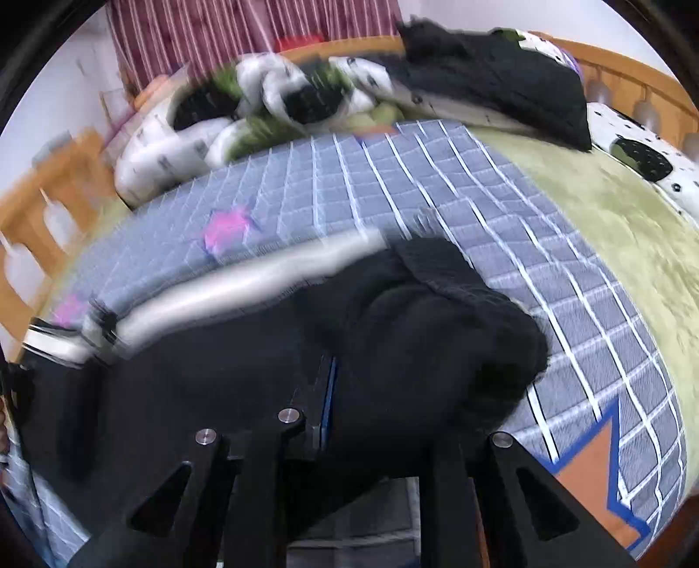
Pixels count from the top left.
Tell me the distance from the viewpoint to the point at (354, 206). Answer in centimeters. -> 29.6 cm
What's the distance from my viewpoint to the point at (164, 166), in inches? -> 16.2 in
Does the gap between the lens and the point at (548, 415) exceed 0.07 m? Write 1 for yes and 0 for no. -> 1
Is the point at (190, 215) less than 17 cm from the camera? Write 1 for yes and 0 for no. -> 0
